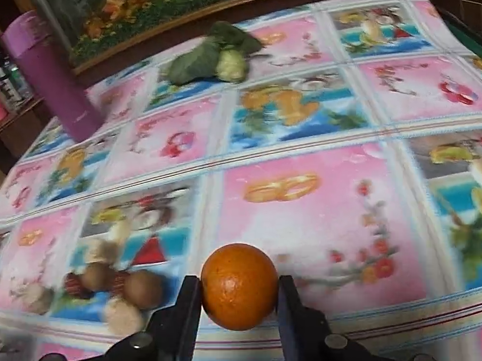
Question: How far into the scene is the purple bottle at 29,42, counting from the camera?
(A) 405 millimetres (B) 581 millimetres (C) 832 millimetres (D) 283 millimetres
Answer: (D) 283 millimetres

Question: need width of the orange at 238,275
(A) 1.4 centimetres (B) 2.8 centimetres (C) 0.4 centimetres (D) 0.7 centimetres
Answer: (B) 2.8 centimetres

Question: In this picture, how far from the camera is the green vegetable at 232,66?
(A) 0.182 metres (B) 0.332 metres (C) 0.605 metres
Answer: (B) 0.332 metres

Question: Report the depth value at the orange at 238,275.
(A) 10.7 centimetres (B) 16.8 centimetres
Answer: (A) 10.7 centimetres

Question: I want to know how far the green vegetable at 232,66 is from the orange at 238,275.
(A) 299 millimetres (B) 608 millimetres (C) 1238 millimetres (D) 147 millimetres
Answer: (A) 299 millimetres

